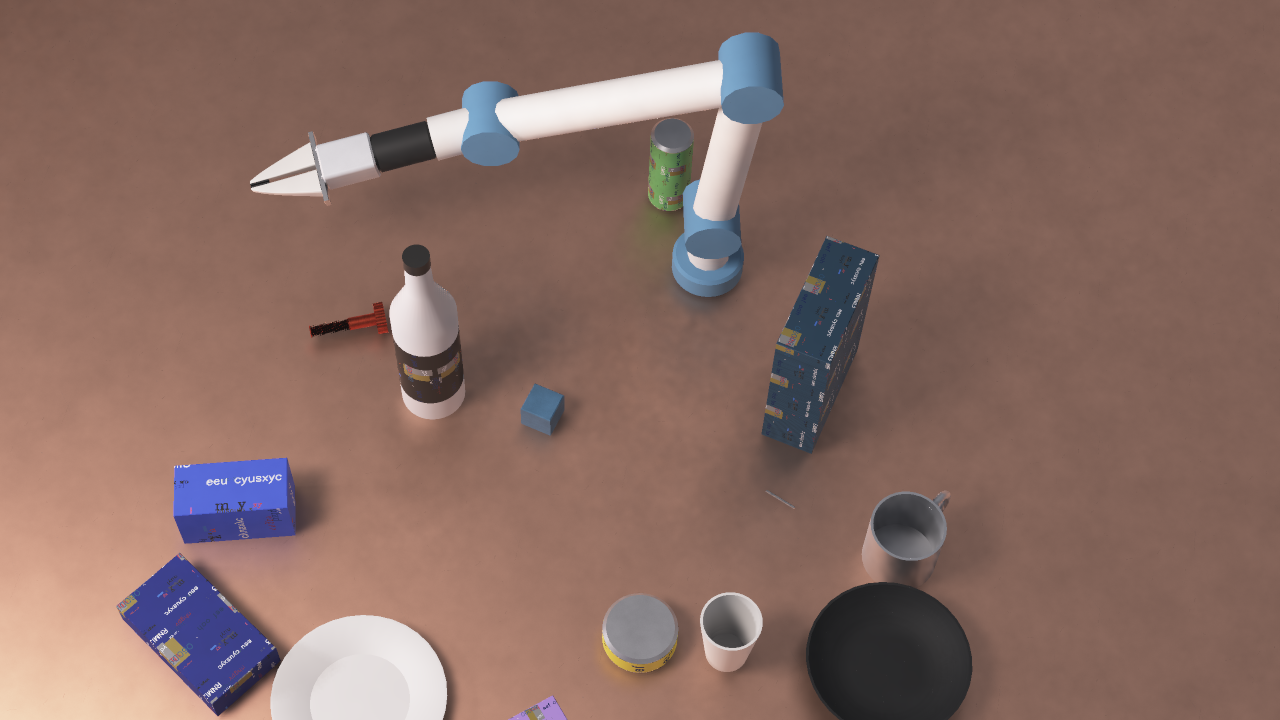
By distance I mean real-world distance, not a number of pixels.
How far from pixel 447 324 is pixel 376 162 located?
22.5 cm

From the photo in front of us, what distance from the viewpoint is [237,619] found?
2.25 meters

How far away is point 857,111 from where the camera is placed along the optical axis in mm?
2671

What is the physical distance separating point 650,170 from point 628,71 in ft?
0.72

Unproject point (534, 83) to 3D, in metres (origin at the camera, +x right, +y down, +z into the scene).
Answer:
(-0.139, -0.365, 2.681)

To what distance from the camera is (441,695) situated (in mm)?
2238

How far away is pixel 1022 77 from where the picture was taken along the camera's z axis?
2.71 m

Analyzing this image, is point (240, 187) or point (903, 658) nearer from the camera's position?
point (903, 658)

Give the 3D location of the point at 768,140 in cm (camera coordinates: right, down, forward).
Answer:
(16.7, -28.6, 264.4)

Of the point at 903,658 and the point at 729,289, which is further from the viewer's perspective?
the point at 729,289

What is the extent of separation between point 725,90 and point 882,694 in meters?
0.69

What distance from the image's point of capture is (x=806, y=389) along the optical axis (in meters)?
2.29

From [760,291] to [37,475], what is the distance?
897 mm

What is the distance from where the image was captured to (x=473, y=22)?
2.73 metres

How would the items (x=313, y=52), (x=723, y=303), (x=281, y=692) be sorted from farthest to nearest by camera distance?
(x=313, y=52) → (x=723, y=303) → (x=281, y=692)

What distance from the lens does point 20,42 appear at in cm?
269.4

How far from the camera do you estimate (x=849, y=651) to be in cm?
228.8
